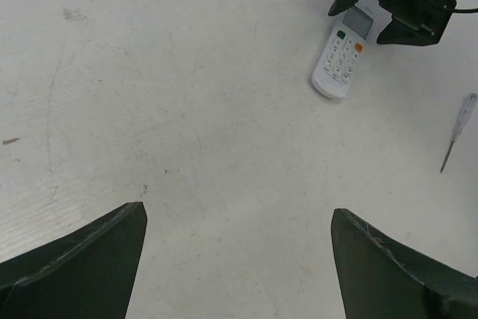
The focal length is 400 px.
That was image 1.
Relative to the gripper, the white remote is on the right.
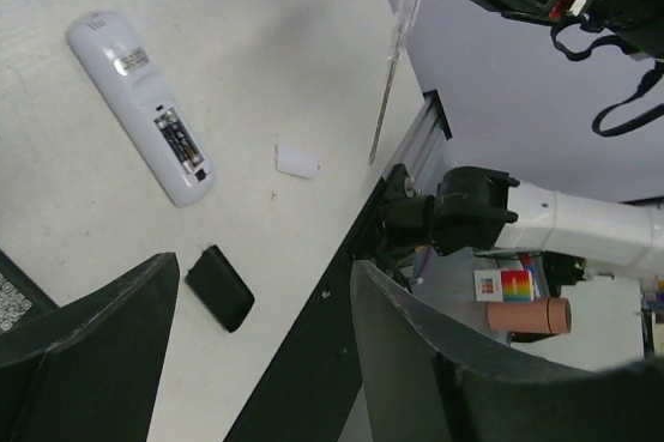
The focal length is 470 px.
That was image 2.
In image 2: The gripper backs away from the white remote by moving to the right.
